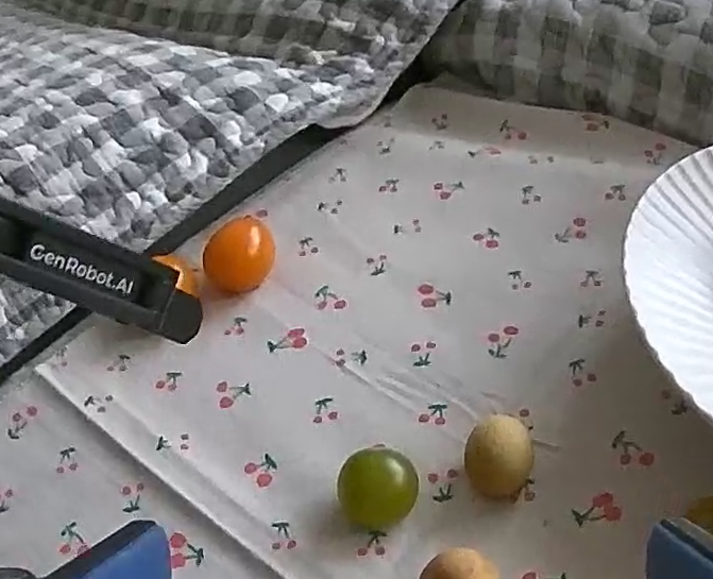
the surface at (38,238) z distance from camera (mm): 201
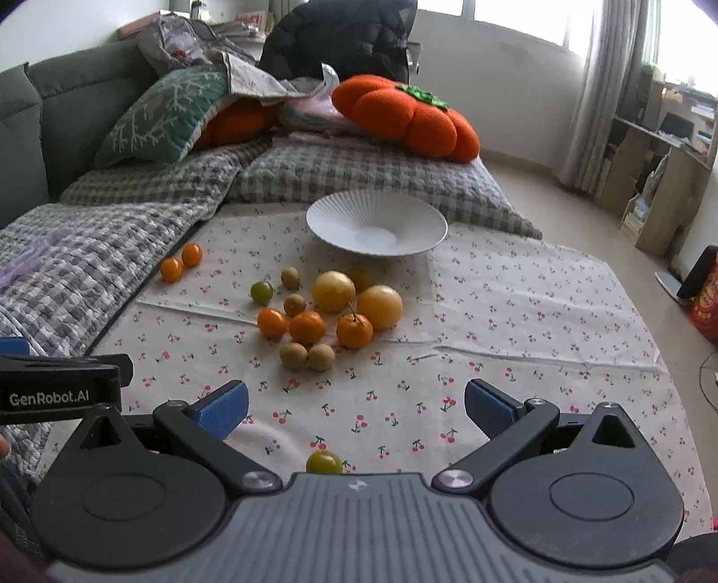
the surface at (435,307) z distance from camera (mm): 404
